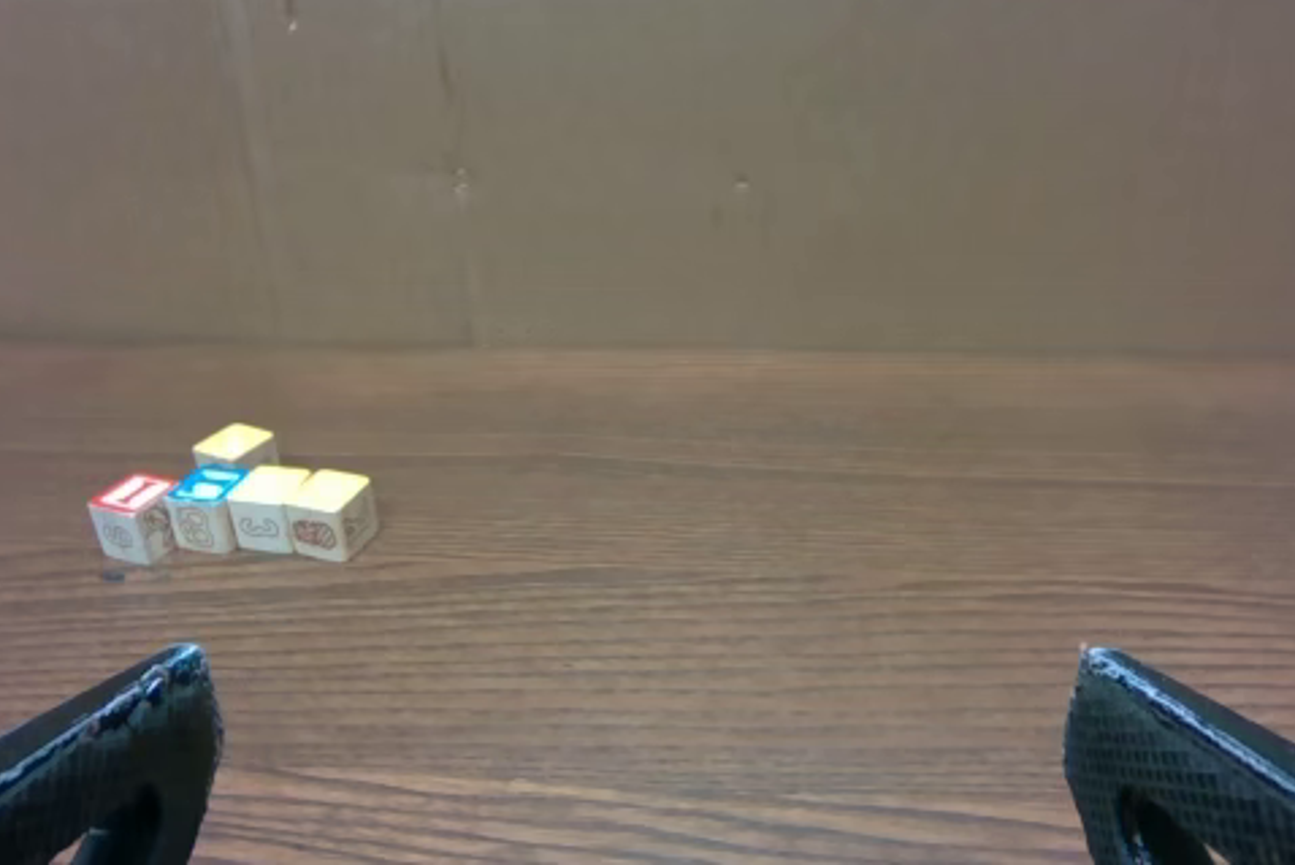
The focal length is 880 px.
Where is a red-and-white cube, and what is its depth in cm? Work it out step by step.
Position in the image: (131, 513)
Opposite edges: (129, 559), (133, 475)
Span in pixels = sqrt((133 - 129)^2 + (559 - 475)^2) = 84 px
Real span ≈ 4.0 cm
Depth = focal length * real span / span in pixels = 880 * 4.0 / 84 = 41.9 cm
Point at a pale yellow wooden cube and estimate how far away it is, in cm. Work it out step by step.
Position in the image: (334, 521)
Opposite edges: (333, 470), (333, 559)
Span in pixels = 559 - 470 = 89 px
Real span ≈ 4.3 cm
Depth = focal length * real span / span in pixels = 880 * 4.3 / 89 = 42.5 cm
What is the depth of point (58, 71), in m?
0.59
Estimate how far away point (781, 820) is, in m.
0.29
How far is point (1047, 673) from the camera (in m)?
0.34
